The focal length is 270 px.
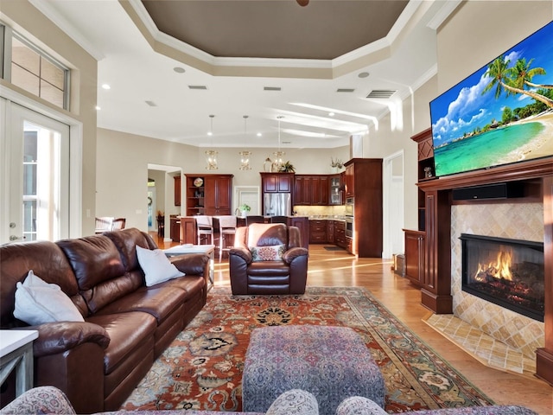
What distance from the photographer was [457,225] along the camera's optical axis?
3.10 metres

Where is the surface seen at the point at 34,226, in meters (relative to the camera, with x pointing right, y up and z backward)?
(-2.75, -0.22, -3.05)

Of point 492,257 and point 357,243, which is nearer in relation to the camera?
point 492,257

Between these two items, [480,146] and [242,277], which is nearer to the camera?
[480,146]

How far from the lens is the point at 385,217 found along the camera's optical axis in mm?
6504

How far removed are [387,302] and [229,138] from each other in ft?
23.6

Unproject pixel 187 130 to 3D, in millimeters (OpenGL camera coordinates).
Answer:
(-2668, 2304, -8109)

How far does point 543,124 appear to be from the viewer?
1.78m

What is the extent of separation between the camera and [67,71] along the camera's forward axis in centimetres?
345

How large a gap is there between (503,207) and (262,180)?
7448mm

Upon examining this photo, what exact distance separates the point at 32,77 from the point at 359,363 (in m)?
4.14

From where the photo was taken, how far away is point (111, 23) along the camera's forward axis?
3.23m

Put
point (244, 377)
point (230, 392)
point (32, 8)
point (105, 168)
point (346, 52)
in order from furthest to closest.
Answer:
point (105, 168)
point (346, 52)
point (32, 8)
point (230, 392)
point (244, 377)

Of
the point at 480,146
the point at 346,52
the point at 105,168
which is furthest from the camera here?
the point at 105,168

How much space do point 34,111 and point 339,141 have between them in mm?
8100

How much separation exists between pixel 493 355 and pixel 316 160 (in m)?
8.26

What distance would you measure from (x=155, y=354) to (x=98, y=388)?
0.70 m

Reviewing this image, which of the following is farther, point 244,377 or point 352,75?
point 352,75

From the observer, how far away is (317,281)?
177 inches

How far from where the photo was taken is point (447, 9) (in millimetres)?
3016

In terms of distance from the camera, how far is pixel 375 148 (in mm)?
6848

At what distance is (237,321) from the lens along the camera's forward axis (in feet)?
9.55

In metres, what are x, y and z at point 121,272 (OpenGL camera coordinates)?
(-1.49, -0.62, -2.58)
